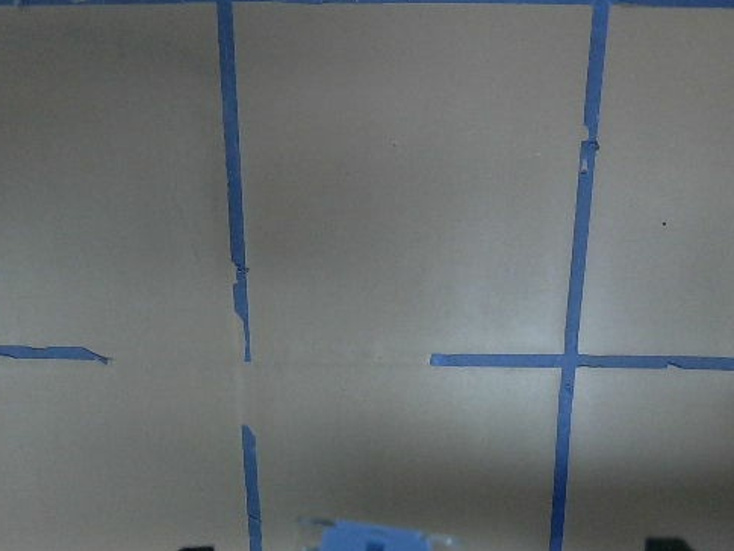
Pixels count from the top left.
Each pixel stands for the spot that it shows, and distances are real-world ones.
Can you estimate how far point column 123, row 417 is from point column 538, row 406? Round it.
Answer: 12 inches
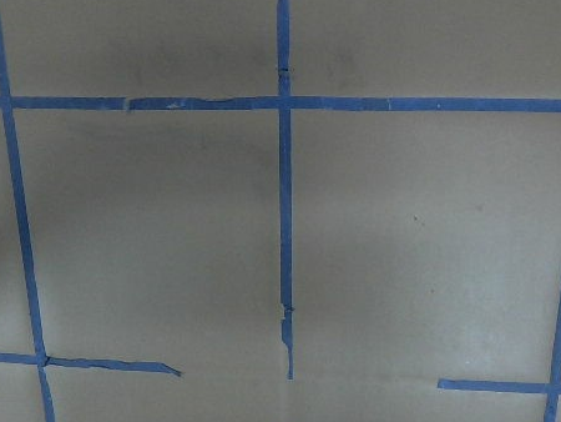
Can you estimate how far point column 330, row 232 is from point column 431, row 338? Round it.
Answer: 5 inches
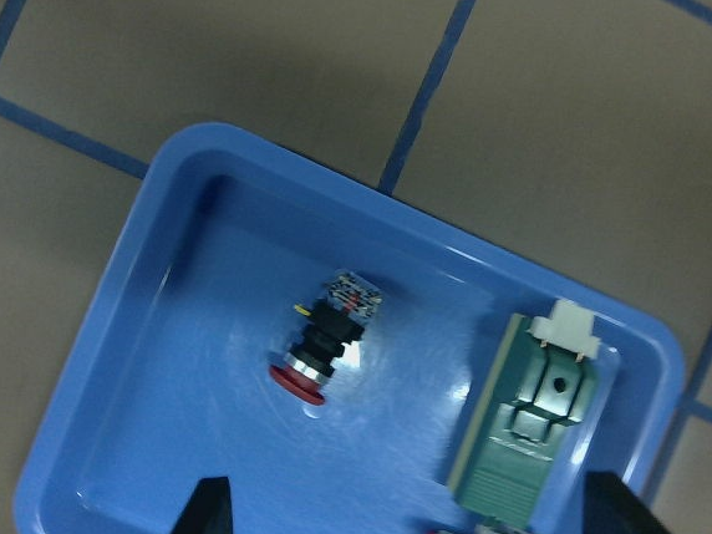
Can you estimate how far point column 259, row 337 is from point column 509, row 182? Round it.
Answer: 7 inches
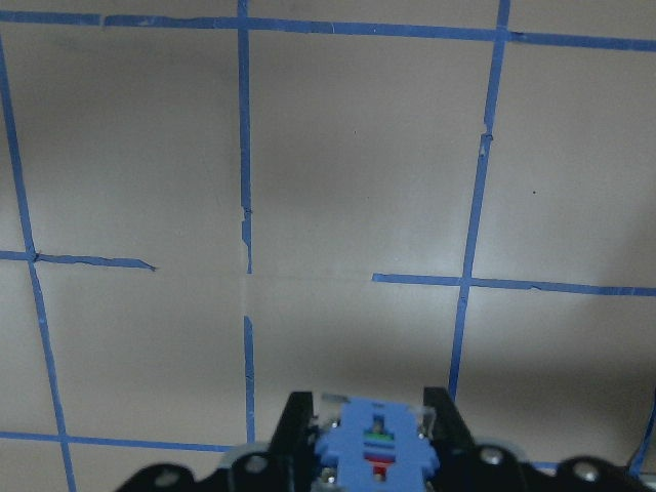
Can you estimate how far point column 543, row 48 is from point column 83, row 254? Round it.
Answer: 20 inches
